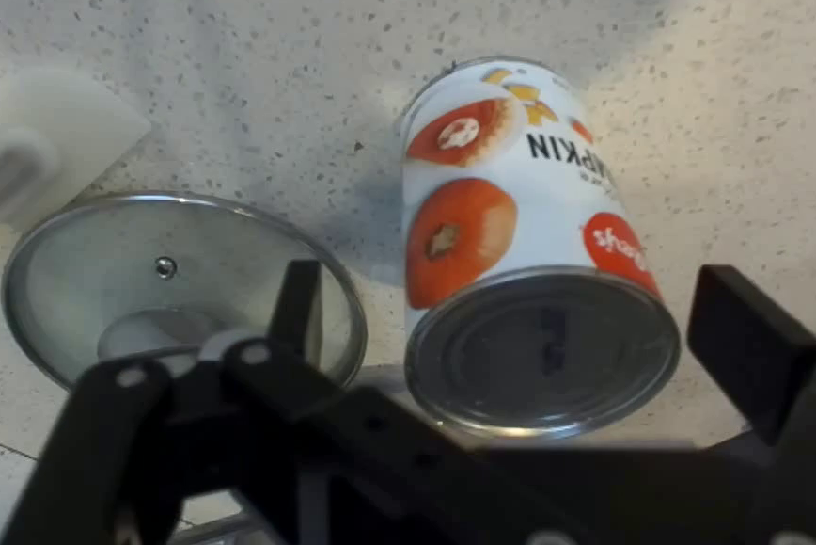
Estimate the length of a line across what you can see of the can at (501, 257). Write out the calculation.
Physical span ~ 6.6 cm
Endpoints: (405, 297), (624, 207)
Span in the image = sqrt((624 - 405)**2 + (297 - 207)**2) = 237 px
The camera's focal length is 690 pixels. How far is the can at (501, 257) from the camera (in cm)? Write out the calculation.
Depth = focal length * physical span / span in the image = 690 * 6.6 / 237 = 19.2 cm
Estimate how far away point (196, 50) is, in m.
0.254
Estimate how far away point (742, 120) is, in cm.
26.8
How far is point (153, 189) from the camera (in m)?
0.293
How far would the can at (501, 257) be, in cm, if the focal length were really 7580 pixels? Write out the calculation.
Depth = focal length * physical span / span in the image = 7580 * 6.6 / 237 = 211.1 cm
